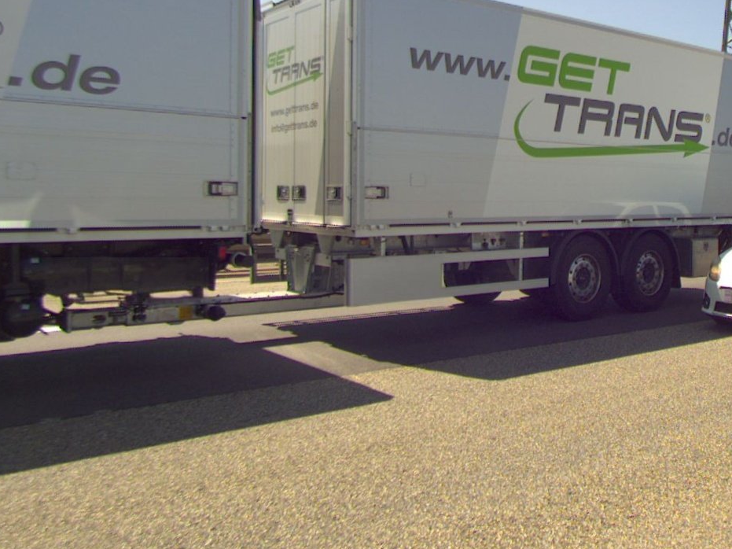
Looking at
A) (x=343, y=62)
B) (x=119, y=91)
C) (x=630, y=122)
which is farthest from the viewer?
(x=630, y=122)

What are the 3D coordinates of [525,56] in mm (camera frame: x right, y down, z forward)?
(1790, -2367, 8526)

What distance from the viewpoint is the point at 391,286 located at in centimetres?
922

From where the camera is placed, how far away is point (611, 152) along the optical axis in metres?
9.49

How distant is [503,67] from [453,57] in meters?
0.71

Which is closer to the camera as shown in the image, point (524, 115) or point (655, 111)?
point (524, 115)

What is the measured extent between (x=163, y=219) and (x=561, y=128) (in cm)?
466

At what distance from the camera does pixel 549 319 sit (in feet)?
30.9

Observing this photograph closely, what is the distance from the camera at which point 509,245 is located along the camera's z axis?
9.97 m

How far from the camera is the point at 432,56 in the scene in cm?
795

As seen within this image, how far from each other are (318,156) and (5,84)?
9.83 feet

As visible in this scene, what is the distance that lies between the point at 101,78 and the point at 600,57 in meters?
5.70

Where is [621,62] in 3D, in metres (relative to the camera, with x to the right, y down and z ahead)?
(3.26, -2.61, 9.48)

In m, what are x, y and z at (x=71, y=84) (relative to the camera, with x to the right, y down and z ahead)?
(-2.20, -1.41, 6.35)

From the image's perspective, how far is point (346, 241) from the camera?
8.37 metres

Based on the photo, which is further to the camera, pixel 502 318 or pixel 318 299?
pixel 502 318

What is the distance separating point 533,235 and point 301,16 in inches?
149

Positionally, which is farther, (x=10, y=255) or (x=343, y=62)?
(x=343, y=62)

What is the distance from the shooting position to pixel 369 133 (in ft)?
25.0

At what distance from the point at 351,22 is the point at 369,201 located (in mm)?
1678

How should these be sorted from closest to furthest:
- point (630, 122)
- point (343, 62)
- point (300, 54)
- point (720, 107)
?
point (343, 62), point (300, 54), point (630, 122), point (720, 107)

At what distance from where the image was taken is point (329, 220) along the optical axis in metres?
8.11

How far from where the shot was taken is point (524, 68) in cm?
864
